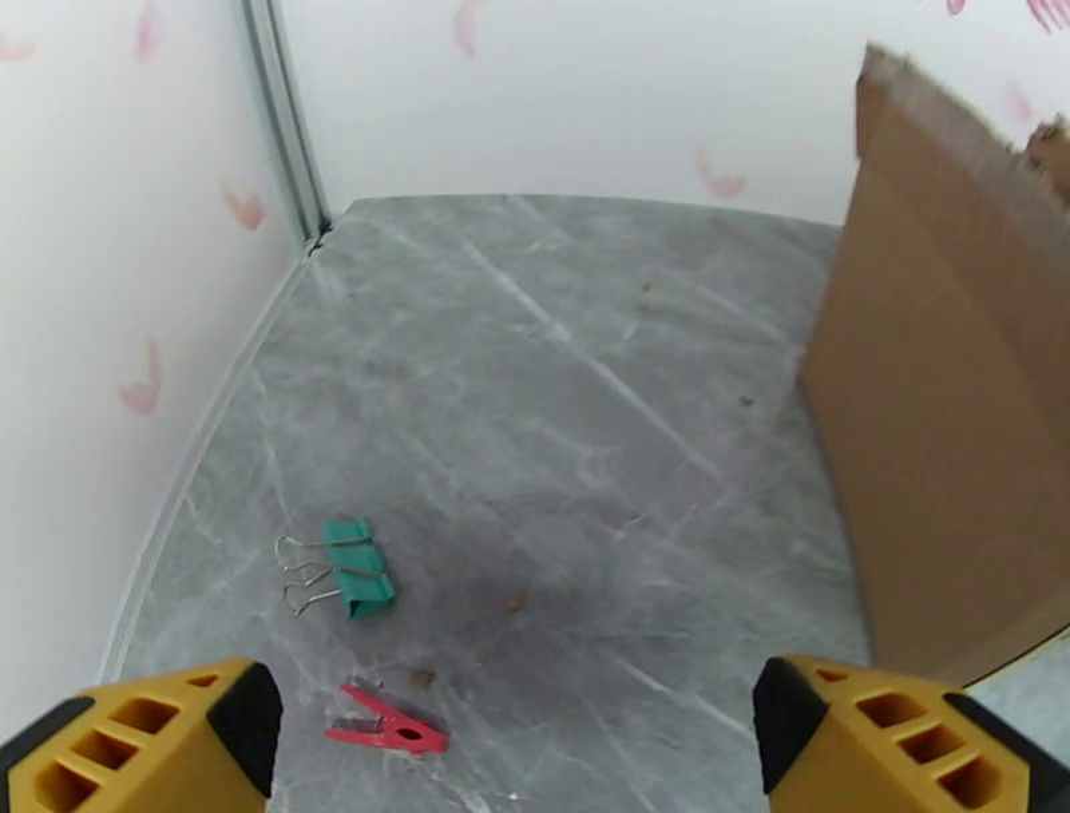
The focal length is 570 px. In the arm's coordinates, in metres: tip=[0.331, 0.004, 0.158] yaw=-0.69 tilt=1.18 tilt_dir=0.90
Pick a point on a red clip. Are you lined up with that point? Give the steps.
Red clip: at (389, 728)
Where the gripper would land if lowered straight down: (547, 763)
Gap right in the picture ≈ -0.068 m
Gap up in the picture ≈ 0.013 m
Picture right, in the arm's axes = (cos(yaw), sin(yaw)) = (cos(-0.69), sin(-0.69)) = (0.771, -0.637)
Picture up, in the arm's axes = (-sin(yaw), cos(yaw)) = (0.637, 0.771)
Move = gap right * picture right + gap up * picture up = -0.068 * (0.771, -0.637) + 0.013 * (0.637, 0.771) = (-0.044, 0.053) m
Target = tip + move = (0.331, 0.004) + (-0.044, 0.053) = (0.287, 0.057) m
Length of the move = sqrt((-0.044)^2 + 0.053^2) = 0.069 m
Lined up (within 0.02 m)? 0.069 >= 0.02, so no
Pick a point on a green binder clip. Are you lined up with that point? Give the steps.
Green binder clip: at (344, 568)
Where the gripper would land if lowered straight down: (547, 763)
Gap right in the picture ≈ -0.095 m
Gap up in the picture ≈ 0.089 m
Picture right, in the arm's axes = (cos(yaw), sin(yaw)) = (cos(-0.69), sin(-0.69)) = (0.771, -0.637)
Picture up, in the arm's axes = (-sin(yaw), cos(yaw)) = (0.637, 0.771)
Move = gap right * picture right + gap up * picture up = -0.095 * (0.771, -0.637) + 0.089 * (0.637, 0.771) = (-0.017, 0.129) m
Target = tip + move = (0.331, 0.004) + (-0.017, 0.129) = (0.314, 0.133) m
Length of the move = sqrt((-0.017)^2 + 0.129^2) = 0.130 m
Lined up (within 0.02 m)? 0.130 >= 0.02, so no
